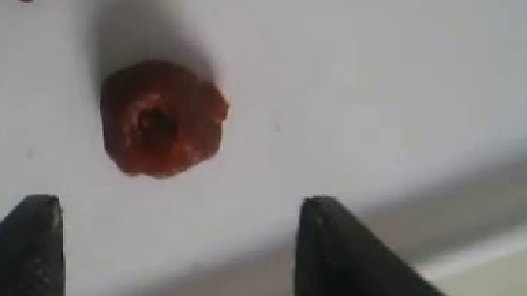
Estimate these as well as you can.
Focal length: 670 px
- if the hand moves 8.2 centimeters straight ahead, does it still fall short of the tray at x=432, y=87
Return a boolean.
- false
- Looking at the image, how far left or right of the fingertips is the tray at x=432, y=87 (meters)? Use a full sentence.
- Compared with the fingertips, the tray at x=432, y=87 sits off to the side by 0.066 meters right.
